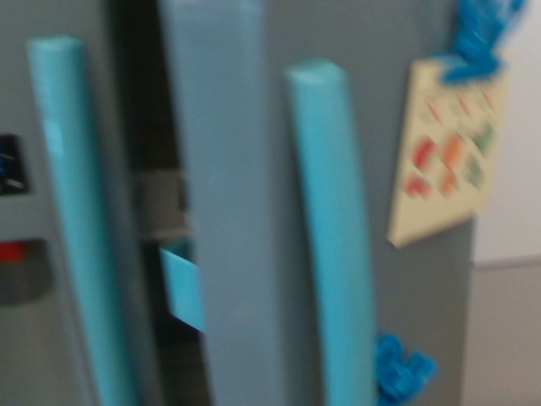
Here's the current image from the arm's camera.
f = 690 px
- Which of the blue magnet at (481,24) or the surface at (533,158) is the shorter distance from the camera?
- the blue magnet at (481,24)
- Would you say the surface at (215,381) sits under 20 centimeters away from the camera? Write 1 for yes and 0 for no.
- 0
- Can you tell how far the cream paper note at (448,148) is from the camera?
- about 29.8 centimeters
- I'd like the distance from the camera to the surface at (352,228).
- about 22.8 centimeters
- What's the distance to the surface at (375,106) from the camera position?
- about 25.7 centimeters
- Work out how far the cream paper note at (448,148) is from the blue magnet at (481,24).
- about 5.2 centimeters
